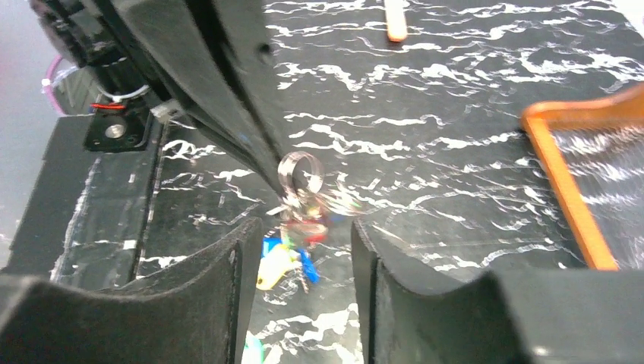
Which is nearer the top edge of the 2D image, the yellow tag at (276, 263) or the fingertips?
The fingertips.
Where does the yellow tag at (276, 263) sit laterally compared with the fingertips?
3.6 cm left.
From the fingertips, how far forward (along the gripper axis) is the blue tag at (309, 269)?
Approx. 5.8 cm.
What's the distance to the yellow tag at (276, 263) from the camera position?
Approx. 31.7 cm.
